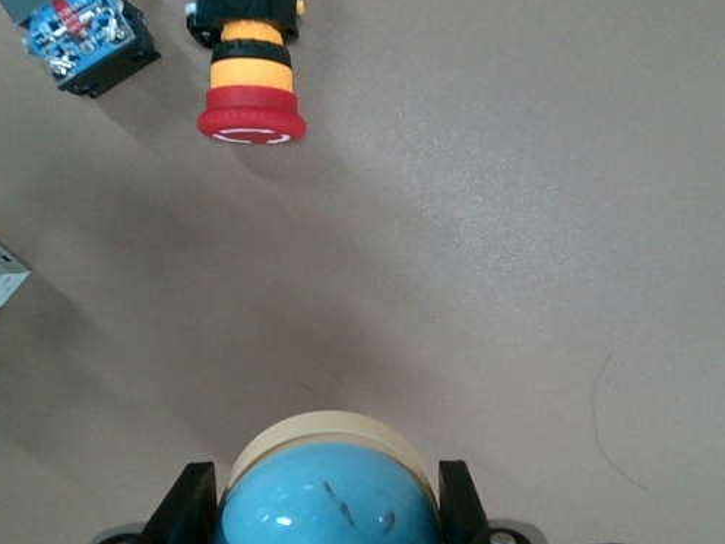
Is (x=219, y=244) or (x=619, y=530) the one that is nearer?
(x=219, y=244)

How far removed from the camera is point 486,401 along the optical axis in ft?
0.781

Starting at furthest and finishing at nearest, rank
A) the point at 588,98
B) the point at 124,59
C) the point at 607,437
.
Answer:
the point at 607,437 > the point at 588,98 > the point at 124,59

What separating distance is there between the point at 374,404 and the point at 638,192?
13.7cm

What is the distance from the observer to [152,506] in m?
0.242

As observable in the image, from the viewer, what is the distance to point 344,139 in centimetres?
22.1

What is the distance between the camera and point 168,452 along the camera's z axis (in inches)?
9.39

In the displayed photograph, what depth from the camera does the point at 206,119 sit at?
191 millimetres

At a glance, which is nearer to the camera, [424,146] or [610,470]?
[424,146]

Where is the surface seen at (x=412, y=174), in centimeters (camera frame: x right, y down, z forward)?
(2.0, -3.8, 22.4)

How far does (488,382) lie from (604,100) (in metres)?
0.122

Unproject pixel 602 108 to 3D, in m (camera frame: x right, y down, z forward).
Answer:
(0.094, -0.064, 0.221)

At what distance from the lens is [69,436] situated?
23.7 centimetres

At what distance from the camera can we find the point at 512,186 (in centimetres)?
22.5

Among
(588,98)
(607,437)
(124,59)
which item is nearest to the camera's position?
(124,59)

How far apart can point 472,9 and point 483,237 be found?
0.087 meters

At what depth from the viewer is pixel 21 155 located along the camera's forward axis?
0.220 meters

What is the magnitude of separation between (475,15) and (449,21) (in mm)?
10

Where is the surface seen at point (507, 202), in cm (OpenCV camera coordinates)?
(5.8, -2.8, 22.6)

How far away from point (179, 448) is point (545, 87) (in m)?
0.210

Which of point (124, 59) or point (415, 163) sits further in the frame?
point (415, 163)

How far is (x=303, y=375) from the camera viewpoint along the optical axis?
0.234 metres

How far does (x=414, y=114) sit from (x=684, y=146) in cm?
10.9
